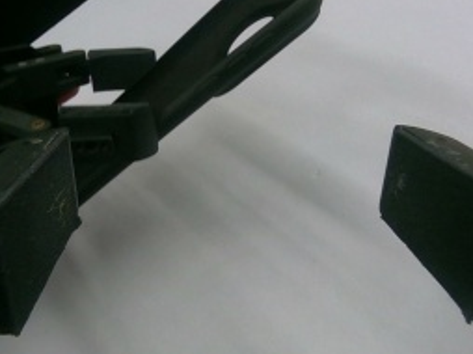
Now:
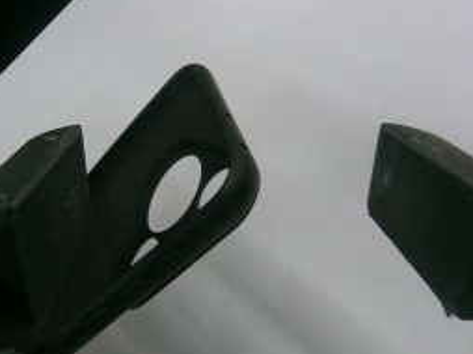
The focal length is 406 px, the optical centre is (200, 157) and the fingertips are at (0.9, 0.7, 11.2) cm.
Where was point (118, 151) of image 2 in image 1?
[196, 32]
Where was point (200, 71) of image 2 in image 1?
out of view
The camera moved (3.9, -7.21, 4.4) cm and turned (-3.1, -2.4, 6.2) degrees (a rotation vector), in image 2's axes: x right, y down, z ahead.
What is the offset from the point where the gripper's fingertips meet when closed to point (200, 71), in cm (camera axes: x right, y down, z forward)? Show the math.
Match in image 1: out of view, so can't triangulate
Estimated depth ≈ 15.3 cm
Right of the camera = (x − centre x) × depth / focal length = (200 − 200) × 15.3 / 406 = 0.0 cm
Down from the camera = (y − centre y) × depth / focal length = (71 − 157) × 15.3 / 406 = -3.2 cm
From the fingertips = (right, down, depth) − fingertips = (0.0, -3.2, 15.3) − (0.9, 0.7, 11.2) = (-0.9, -3.9, 4.1) cm
Between the fingers? no
